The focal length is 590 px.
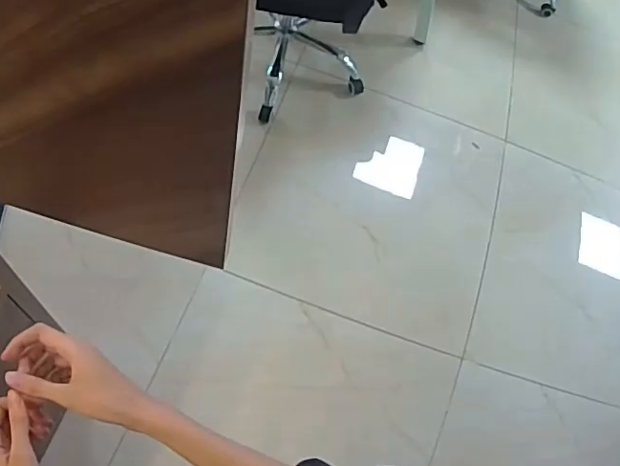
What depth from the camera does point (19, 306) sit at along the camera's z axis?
874mm

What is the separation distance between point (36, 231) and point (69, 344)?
4.102 ft

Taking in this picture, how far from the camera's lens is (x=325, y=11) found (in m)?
1.40

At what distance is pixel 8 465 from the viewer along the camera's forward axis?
0.44m

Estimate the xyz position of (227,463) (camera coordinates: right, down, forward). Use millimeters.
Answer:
(-62, 198, 471)

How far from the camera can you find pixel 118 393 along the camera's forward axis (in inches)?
19.04

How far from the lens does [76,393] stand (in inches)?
18.62

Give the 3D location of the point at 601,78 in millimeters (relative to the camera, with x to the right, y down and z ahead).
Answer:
(1294, -597, 2255)

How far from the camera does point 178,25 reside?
0.20 metres

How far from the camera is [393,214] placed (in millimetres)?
1906

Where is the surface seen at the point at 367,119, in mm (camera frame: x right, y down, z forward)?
(207, -390, 2022)

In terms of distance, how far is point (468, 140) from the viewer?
2058mm

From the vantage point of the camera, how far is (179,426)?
1.565 feet
